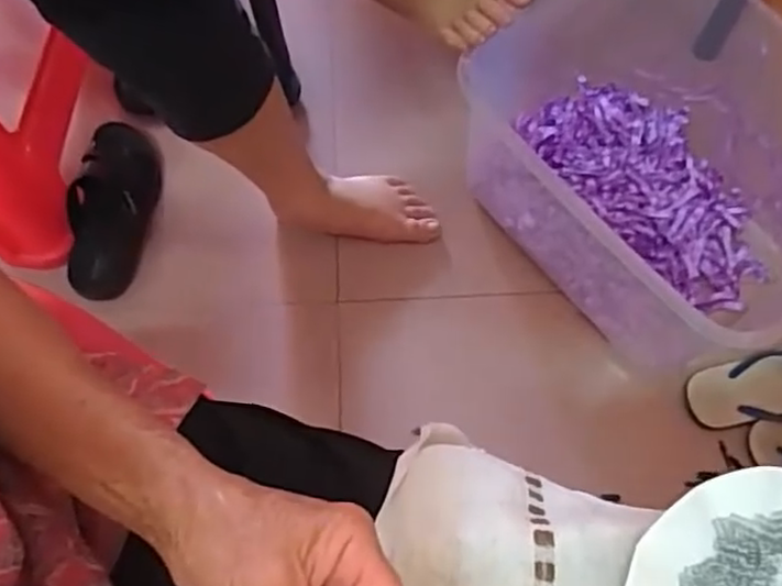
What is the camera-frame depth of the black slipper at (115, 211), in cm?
95.3
